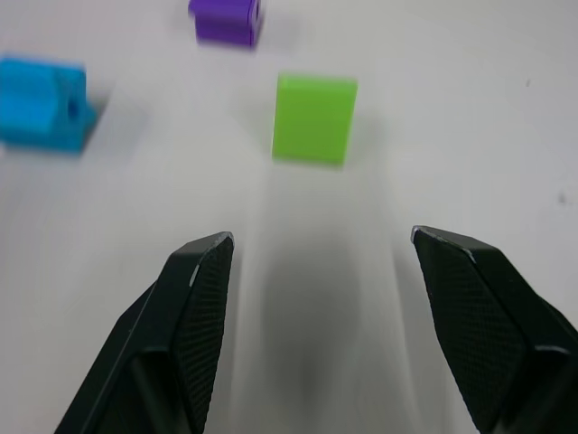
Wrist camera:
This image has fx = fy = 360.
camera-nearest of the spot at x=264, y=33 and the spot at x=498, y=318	the spot at x=498, y=318
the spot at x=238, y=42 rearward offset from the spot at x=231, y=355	8.2 cm
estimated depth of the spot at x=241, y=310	11.8 cm
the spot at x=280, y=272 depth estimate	12.7 cm
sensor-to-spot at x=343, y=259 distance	13.2 cm
